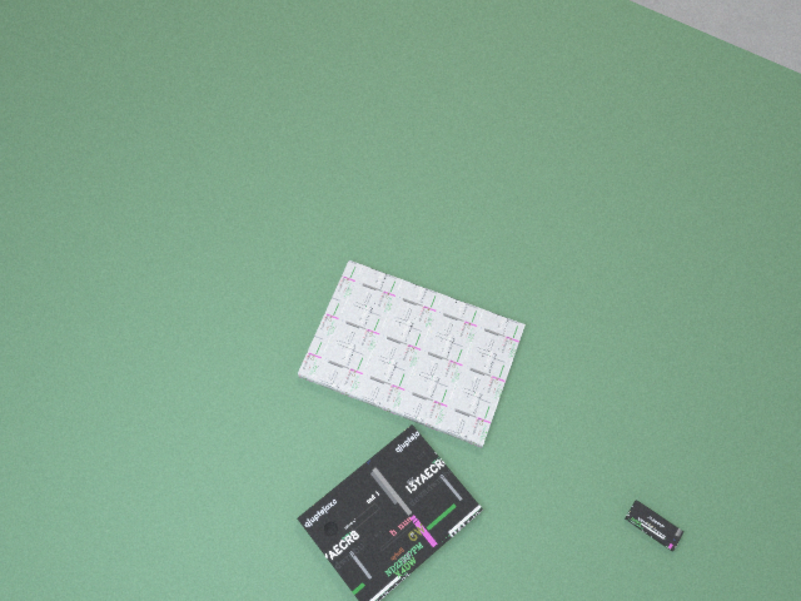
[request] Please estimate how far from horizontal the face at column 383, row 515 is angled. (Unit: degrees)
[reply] 0
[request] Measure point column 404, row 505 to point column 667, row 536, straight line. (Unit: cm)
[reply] 28
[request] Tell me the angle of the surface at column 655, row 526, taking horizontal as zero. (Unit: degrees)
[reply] 1
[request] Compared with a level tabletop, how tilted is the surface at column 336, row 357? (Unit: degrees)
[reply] 0
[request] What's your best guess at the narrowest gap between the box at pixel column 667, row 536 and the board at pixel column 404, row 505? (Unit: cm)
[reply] 15
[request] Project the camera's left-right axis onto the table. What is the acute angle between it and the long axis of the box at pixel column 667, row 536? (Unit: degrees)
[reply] 35
